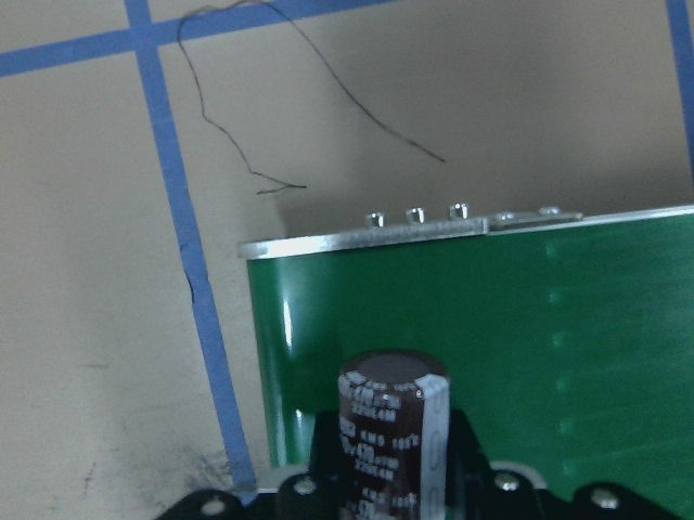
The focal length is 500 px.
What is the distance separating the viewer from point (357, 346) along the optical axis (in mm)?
168

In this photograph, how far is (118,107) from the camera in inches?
8.77

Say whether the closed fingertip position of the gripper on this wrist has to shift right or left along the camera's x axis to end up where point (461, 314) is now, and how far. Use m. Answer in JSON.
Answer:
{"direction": "right", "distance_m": 0.025}

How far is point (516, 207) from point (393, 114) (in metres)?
0.072

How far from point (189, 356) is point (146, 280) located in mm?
40

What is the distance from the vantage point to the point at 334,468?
129 mm

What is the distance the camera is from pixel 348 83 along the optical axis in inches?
8.97

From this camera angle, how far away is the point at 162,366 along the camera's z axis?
231 mm

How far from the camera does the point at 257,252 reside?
0.210 metres

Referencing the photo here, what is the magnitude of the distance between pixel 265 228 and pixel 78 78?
105mm

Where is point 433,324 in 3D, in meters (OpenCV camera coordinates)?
(0.028, 0.022, 0.170)

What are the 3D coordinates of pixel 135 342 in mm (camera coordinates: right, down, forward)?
(-99, 38, 229)

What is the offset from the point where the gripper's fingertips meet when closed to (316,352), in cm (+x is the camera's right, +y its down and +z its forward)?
(-2.4, -2.7, 0.7)

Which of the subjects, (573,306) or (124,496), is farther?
(124,496)

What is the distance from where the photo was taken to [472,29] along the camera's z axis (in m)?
0.230

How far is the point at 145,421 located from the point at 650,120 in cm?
27.6

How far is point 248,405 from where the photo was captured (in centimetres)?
23.4

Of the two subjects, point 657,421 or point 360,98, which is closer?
point 657,421

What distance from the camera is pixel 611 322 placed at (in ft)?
0.571

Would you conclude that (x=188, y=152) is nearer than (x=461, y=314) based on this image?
No

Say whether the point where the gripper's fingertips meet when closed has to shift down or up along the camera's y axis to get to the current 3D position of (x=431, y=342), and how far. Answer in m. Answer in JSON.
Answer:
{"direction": "up", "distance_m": 0.030}

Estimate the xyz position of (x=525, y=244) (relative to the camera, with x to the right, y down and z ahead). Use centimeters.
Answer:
(5.8, -0.5, 16.9)

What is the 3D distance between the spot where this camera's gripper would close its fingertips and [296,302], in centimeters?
5.4

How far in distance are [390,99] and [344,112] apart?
0.073ft

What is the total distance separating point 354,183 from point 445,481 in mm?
136
